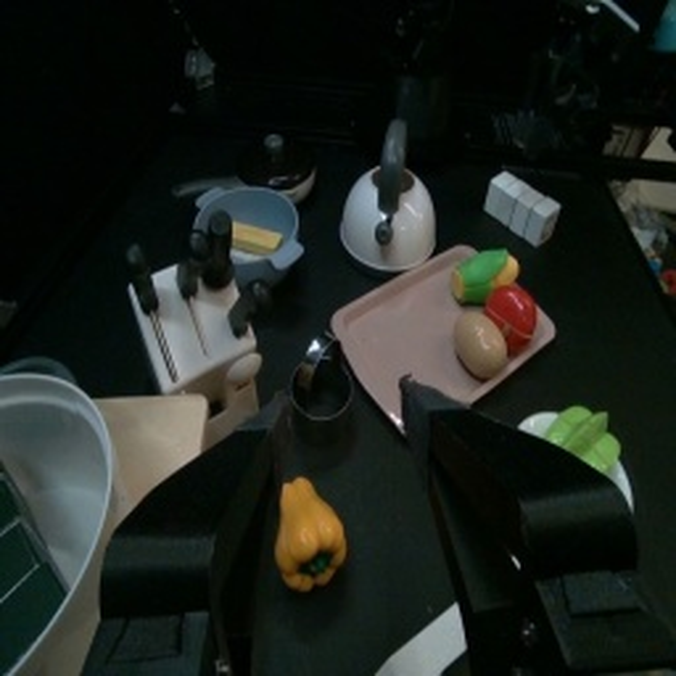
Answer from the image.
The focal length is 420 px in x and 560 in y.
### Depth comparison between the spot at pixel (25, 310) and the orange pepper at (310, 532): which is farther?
The spot at pixel (25, 310)

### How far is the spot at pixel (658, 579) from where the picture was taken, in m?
About 0.355 meters

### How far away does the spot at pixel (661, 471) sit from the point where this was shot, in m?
About 0.412 meters

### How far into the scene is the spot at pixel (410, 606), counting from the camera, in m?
About 0.341 meters

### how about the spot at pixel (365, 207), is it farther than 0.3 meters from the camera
Yes

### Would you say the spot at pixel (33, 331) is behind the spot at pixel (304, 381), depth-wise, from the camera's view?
Yes

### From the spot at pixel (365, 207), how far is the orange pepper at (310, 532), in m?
About 0.348 meters

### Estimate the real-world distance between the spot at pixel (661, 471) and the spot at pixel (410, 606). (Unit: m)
About 0.282 meters

